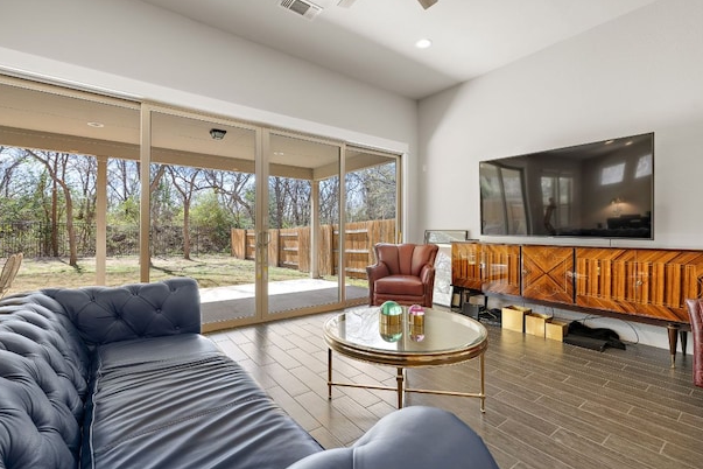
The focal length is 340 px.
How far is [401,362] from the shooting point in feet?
5.58

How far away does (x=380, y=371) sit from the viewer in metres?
2.64

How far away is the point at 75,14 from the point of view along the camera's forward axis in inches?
115

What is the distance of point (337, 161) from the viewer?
4.73 m

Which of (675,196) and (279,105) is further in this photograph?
(279,105)

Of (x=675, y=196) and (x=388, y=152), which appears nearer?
(x=675, y=196)

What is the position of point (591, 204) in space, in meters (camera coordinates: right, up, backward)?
(2.37, 0.29, -3.31)

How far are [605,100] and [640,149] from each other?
80 cm

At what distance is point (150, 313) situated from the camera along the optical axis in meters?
2.06

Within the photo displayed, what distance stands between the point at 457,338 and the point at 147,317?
1.85 meters

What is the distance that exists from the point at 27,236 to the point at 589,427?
548 cm

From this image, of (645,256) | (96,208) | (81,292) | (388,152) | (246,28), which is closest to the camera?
(81,292)

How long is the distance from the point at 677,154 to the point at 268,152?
13.4 feet

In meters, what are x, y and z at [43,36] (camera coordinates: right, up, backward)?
(-2.47, 1.58, -2.79)

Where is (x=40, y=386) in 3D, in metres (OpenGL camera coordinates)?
(-0.94, -0.46, -1.05)

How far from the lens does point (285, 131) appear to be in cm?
416

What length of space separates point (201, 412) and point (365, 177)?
4.26 metres

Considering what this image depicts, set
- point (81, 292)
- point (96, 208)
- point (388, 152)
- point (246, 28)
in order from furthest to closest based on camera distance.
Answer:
1. point (388, 152)
2. point (96, 208)
3. point (246, 28)
4. point (81, 292)

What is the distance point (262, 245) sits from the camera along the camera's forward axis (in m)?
4.01

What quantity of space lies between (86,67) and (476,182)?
4345mm

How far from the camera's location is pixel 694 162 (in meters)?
2.93

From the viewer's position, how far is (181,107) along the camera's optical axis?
3486 mm

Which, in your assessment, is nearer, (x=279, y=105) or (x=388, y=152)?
(x=279, y=105)
